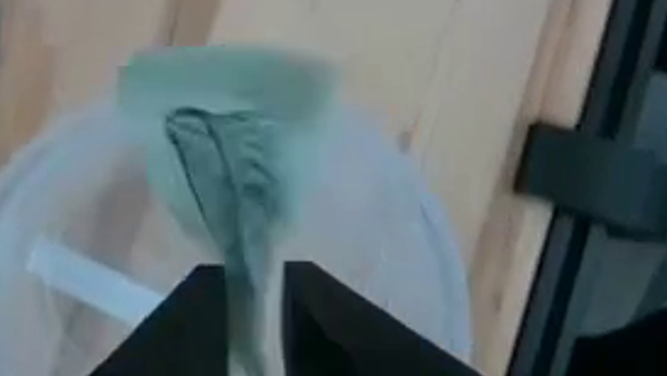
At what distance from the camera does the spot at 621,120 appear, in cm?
Roughly 28.7 centimeters.
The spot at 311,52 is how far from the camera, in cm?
Roughly 24.9 centimeters.
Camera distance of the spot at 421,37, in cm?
Roughly 26.2 centimeters.
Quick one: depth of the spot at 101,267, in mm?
Roughly 228 millimeters.
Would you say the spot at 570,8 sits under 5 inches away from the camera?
Nope.
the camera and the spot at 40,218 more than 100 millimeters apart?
Yep.
